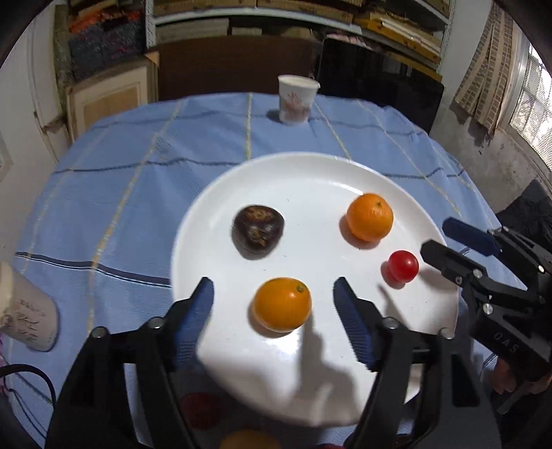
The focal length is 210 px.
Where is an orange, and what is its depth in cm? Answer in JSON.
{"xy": [282, 306], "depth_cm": 11.6}
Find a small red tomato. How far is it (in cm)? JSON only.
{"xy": [403, 267], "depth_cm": 15.5}
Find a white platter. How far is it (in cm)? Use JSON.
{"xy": [305, 376], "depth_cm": 12.0}
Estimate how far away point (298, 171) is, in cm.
22.6
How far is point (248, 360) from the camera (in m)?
0.119
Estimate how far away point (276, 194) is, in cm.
21.3
